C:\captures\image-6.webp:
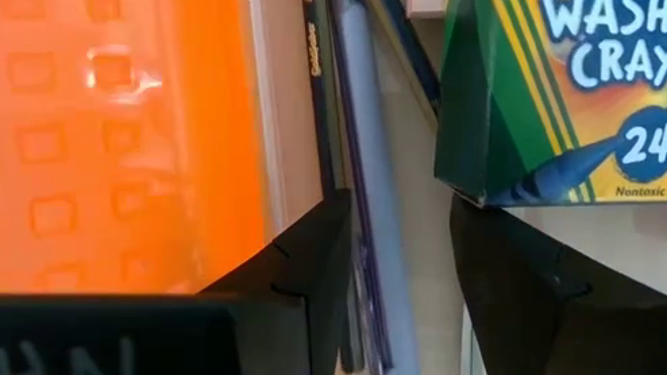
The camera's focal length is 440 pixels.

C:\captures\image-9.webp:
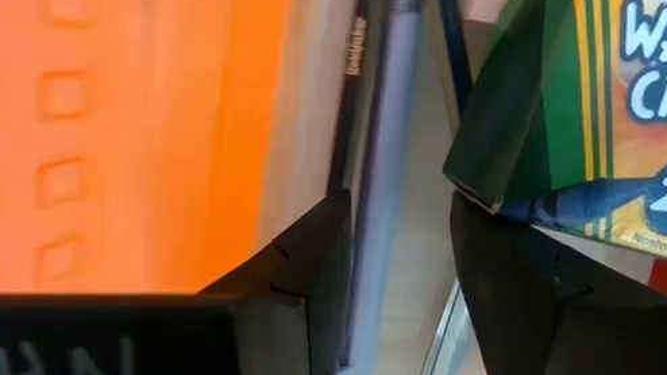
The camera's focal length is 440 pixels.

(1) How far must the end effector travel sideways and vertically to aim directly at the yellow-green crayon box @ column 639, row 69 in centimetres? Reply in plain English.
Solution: Shift it 3.9 cm to the right and 4.1 cm up.
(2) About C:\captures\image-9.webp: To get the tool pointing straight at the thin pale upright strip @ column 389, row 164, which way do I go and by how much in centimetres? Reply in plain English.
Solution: Shift it 0.2 cm to the left and 0.8 cm up.
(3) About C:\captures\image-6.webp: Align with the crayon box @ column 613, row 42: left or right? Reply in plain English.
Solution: That's right.
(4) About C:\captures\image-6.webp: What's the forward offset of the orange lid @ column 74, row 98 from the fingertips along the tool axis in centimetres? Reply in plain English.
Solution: 1.7 cm forward.
